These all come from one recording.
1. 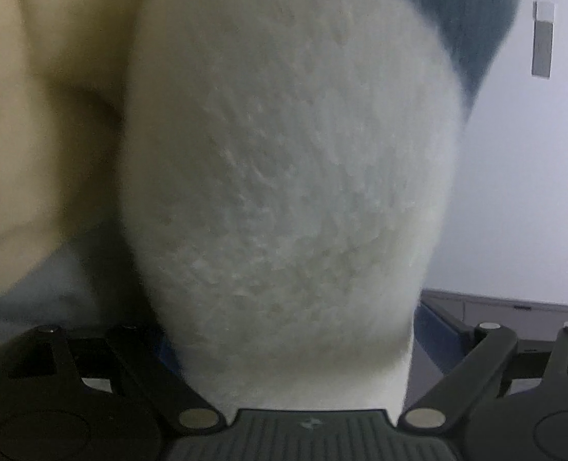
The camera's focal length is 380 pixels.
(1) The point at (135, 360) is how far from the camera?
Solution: about 8.3 cm
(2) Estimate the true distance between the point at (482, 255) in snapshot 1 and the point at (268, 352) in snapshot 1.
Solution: about 200.6 cm
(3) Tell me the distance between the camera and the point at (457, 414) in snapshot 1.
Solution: about 6.1 cm
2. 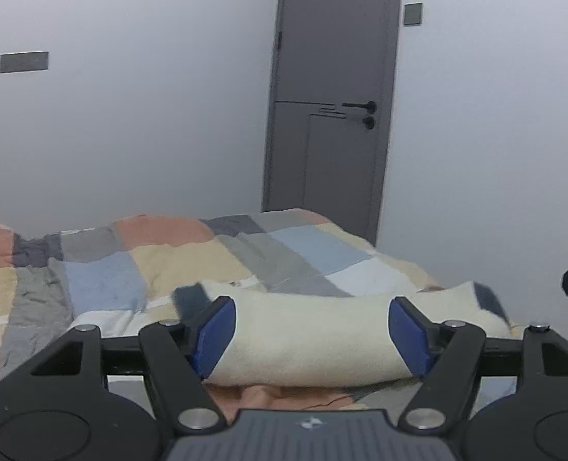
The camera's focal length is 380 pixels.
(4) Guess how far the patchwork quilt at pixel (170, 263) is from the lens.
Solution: about 83.5 cm
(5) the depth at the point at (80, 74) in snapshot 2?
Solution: about 153.5 cm
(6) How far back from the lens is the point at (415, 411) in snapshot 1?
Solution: about 6.3 cm
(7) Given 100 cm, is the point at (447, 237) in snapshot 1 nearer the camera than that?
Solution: no
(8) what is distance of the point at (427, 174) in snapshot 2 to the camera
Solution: about 124.3 cm
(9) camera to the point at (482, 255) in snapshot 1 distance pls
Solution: about 181.1 cm
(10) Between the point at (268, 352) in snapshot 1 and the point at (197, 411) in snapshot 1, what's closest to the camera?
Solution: the point at (197, 411) in snapshot 1
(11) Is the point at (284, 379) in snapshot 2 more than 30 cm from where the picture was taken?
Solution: yes
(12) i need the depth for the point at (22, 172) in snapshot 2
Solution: about 151.7 cm
